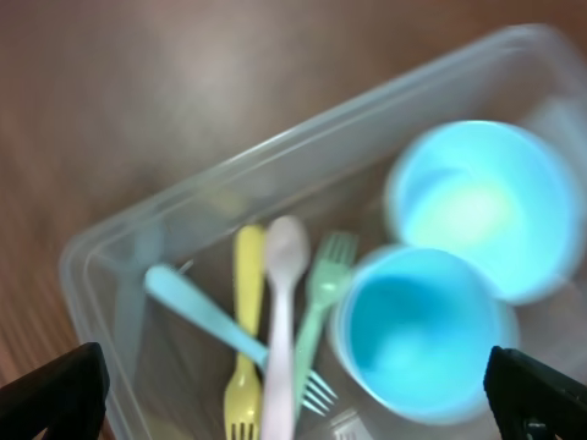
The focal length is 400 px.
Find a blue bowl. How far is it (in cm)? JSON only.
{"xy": [486, 201], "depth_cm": 29.6}
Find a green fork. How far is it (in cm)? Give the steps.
Position in the image: (325, 287)
Opposite edges: (294, 384), (344, 232)
Span in the image = √((344 − 294)² + (384 − 232)²) = 160 px
True span ≈ 11.7 cm
Depth = focal length × true span / span in the image = 400 × 11.7 / 160 = 29.2 cm
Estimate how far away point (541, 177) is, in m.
0.264
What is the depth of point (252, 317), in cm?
28.8
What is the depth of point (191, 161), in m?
0.319
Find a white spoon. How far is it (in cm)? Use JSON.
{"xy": [287, 251], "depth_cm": 30.3}
